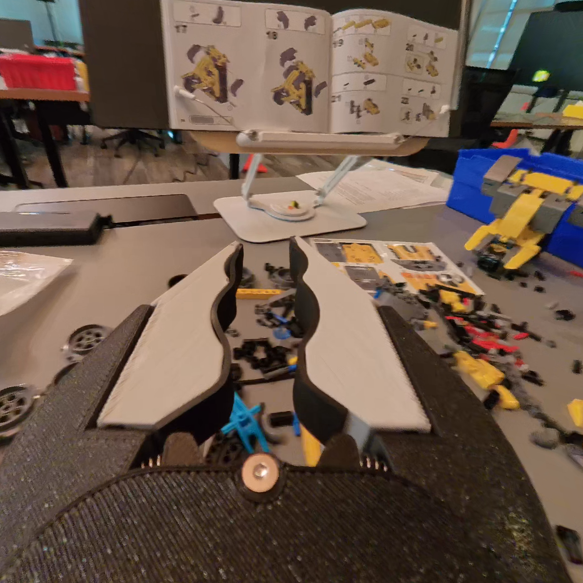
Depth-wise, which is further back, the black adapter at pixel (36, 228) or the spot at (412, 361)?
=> The black adapter at pixel (36, 228).
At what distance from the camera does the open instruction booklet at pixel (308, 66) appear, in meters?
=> 0.344 meters.
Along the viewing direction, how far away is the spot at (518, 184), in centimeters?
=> 41.6 centimeters.
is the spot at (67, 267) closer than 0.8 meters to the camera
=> Yes.
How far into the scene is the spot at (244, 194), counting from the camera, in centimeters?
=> 49.1 centimeters.
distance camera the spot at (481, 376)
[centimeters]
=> 27.8 centimeters.
